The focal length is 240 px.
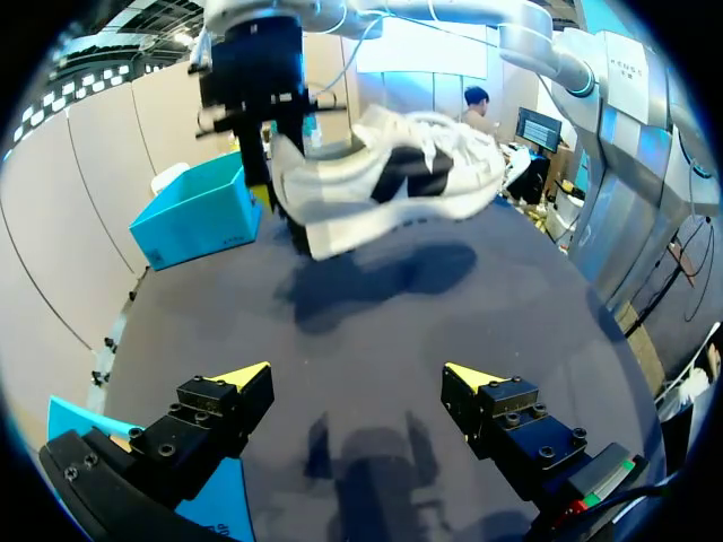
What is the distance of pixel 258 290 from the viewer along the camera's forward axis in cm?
37.2

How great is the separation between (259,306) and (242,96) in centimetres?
29.3

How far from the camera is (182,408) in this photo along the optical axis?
54 mm

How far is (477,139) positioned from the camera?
222mm

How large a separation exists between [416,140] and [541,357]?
31.4 centimetres

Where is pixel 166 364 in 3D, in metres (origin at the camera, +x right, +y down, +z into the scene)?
(-0.307, 0.140, 0.270)

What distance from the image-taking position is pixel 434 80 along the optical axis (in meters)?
1.57

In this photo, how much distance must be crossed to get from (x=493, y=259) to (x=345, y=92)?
2.23m

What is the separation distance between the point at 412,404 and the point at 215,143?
114.70 inches

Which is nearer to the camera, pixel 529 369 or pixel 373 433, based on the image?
pixel 373 433

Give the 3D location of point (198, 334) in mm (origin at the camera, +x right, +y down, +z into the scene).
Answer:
(-257, 93, 311)

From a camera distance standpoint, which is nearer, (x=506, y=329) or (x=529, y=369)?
(x=529, y=369)

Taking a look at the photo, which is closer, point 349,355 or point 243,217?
point 349,355

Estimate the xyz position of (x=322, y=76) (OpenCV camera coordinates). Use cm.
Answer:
(-34.2, -186.8, 162.5)

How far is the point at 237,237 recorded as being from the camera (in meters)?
0.45

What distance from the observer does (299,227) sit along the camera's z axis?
0.718 ft

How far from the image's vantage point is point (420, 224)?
47.2 centimetres

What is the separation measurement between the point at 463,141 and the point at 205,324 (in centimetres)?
44.5

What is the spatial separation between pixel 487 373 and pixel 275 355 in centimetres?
27.1

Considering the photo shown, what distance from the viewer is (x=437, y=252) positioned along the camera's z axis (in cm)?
40.6

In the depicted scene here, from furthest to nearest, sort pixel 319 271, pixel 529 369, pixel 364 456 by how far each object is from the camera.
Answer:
1. pixel 319 271
2. pixel 529 369
3. pixel 364 456

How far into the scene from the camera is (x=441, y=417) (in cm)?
21.8

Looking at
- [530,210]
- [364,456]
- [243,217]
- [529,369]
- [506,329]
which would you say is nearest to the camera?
[364,456]
